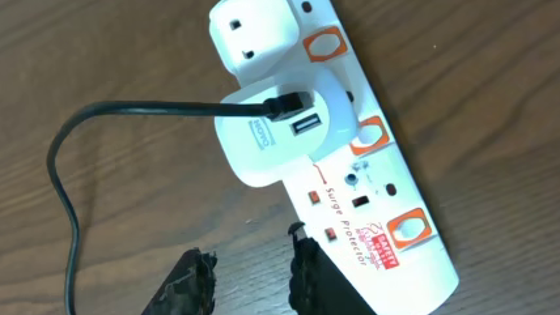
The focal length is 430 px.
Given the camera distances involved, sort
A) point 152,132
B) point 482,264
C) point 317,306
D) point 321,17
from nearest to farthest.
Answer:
point 317,306 < point 321,17 < point 482,264 < point 152,132

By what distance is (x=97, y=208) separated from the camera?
0.972 ft

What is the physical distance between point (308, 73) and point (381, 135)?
59 millimetres

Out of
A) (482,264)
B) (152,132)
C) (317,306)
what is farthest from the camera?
(152,132)

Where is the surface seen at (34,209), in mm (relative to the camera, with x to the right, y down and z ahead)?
(-186, 40, 307)

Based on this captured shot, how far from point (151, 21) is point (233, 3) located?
7.1 cm

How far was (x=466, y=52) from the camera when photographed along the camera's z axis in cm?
24.3

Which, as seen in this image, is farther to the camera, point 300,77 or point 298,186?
point 298,186

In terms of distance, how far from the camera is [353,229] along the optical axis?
24.0 cm

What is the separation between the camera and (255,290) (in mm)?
283

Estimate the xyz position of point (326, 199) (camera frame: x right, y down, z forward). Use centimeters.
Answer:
(2.5, 2.3, 24.1)

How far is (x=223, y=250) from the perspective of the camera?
28.4cm

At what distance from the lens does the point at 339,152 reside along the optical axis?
0.236 metres

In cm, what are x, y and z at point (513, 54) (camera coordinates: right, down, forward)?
(12.6, -5.6, 23.9)

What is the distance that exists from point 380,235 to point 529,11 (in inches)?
5.69

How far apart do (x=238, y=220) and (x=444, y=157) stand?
0.129m

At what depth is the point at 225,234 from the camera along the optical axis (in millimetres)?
282

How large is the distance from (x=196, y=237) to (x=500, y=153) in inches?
7.46

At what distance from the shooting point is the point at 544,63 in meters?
0.237

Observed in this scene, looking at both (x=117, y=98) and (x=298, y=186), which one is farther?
(x=117, y=98)

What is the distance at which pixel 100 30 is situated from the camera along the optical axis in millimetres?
279

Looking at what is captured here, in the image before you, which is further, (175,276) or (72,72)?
(72,72)

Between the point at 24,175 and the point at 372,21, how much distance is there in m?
0.270
